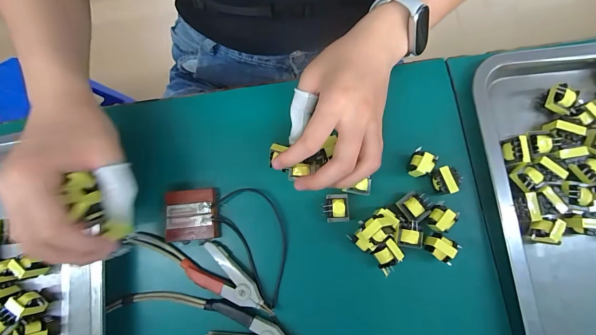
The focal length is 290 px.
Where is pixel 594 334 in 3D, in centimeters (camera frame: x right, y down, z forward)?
(24.9, 14.0, 24.5)

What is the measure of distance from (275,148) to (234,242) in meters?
0.10

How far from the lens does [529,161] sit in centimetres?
25.9

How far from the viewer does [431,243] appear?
252 millimetres

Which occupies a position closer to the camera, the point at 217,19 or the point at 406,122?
the point at 406,122

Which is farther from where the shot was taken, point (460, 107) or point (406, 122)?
point (406, 122)

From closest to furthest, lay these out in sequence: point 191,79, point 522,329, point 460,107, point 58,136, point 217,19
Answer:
point 58,136, point 522,329, point 460,107, point 217,19, point 191,79

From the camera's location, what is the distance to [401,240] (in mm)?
258

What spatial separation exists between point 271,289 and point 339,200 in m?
0.10

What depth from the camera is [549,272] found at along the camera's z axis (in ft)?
0.86

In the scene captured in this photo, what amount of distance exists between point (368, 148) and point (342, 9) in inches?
8.24

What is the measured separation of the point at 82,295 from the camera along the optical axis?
279 mm

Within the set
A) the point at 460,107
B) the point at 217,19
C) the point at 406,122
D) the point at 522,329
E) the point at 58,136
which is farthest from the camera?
the point at 217,19

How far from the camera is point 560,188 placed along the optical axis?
25.6 centimetres

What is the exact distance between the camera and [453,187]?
26.0 cm

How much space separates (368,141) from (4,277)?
0.35m

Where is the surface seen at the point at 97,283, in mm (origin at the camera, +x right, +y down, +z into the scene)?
(-180, 104, 262)

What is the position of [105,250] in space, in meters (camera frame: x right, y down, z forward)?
(-0.147, 0.063, 0.222)

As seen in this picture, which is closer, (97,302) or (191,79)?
(97,302)

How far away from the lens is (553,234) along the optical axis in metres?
0.24

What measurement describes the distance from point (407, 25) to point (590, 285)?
0.922 feet

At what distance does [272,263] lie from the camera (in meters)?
0.28

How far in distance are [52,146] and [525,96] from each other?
0.41 m
